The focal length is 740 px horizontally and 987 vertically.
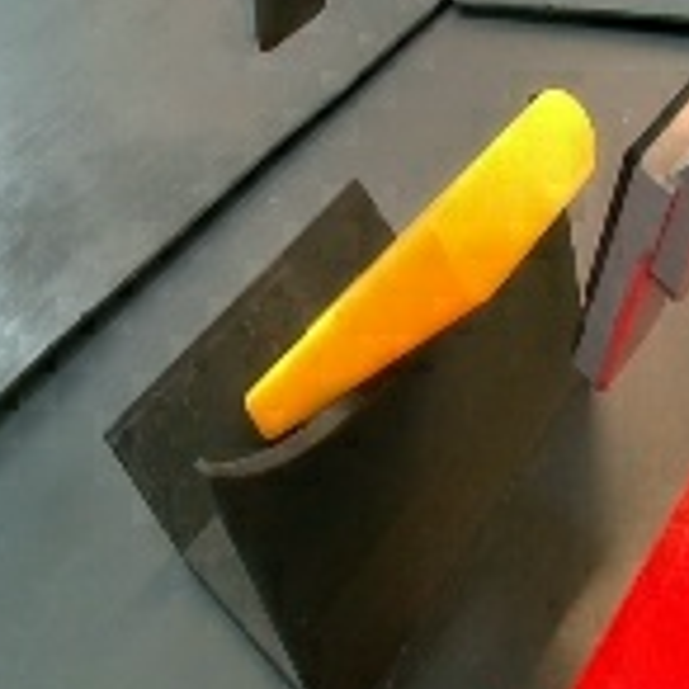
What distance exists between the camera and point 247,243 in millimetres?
373

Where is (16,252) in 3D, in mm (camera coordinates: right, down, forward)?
(-159, -34, 365)

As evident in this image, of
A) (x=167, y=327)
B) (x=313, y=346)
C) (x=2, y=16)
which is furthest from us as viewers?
(x=2, y=16)

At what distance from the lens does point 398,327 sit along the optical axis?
14.8cm

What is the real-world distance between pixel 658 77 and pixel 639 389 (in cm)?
15.6

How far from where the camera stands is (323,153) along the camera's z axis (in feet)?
1.325

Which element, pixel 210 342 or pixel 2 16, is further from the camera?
pixel 2 16

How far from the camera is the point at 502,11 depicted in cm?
43.3

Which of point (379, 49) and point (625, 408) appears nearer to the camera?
point (625, 408)

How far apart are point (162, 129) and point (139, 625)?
22.1 centimetres

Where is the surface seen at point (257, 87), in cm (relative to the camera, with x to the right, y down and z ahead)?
(-4.9, -11.0, 41.9)

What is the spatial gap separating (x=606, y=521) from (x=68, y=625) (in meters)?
0.177

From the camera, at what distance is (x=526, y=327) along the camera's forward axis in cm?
21.2

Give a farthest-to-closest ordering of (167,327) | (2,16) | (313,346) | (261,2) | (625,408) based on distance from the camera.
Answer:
1. (2,16)
2. (167,327)
3. (625,408)
4. (313,346)
5. (261,2)

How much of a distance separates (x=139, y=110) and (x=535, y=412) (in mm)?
265

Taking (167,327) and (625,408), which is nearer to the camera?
(625,408)

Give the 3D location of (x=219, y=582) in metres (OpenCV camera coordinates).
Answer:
(-0.038, 0.055, 0.234)

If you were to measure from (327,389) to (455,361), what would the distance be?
0.111ft

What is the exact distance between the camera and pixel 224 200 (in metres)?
0.409

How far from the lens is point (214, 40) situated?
42.0cm

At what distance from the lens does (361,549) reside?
18.6 centimetres

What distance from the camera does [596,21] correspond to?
0.386 meters
